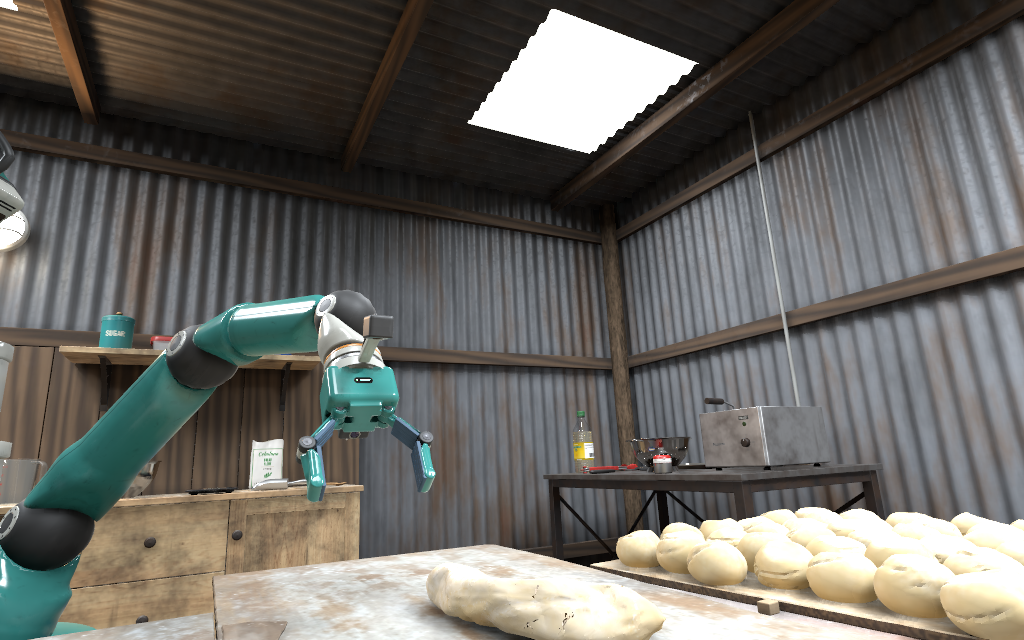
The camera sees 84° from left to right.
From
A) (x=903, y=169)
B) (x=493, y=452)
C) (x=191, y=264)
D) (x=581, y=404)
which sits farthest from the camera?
(x=581, y=404)

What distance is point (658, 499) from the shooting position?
2.82 meters

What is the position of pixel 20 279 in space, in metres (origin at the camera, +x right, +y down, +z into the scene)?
(-1.948, -0.160, 2.262)

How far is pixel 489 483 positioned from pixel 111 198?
219.4 centimetres

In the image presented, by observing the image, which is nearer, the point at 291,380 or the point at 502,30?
the point at 502,30

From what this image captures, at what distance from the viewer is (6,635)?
0.73 m

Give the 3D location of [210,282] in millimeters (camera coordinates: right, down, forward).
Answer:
(-1369, -170, 2592)

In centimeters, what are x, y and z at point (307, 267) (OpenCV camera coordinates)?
(-100.3, -25.8, 280.0)

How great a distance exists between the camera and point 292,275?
2.76 m

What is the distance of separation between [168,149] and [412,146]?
112.1 centimetres

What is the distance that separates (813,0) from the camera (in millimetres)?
2014

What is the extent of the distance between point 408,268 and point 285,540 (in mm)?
1473

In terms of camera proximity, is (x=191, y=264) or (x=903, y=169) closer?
(x=903, y=169)

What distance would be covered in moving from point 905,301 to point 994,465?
0.62 m

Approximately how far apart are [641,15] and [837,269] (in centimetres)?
129.7

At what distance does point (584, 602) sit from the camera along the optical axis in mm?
465

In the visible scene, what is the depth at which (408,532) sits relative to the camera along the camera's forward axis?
2.73 metres

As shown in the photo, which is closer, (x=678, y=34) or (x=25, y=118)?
(x=678, y=34)

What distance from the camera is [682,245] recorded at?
10.479ft

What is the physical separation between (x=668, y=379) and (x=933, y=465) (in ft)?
4.46

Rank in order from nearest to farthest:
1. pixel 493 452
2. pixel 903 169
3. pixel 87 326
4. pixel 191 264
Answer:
pixel 903 169
pixel 87 326
pixel 191 264
pixel 493 452

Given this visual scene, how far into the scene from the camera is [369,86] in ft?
8.11

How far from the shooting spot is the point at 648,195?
3477mm
